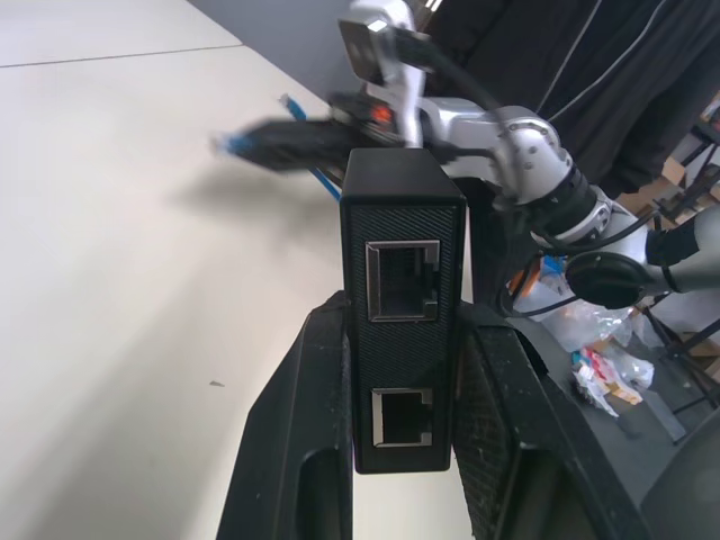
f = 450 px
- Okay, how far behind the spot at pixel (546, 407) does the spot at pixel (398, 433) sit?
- Close to 2.5 cm.
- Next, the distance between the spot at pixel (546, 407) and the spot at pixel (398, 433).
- The distance is about 3.3 cm.
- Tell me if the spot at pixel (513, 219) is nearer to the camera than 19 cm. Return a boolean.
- False
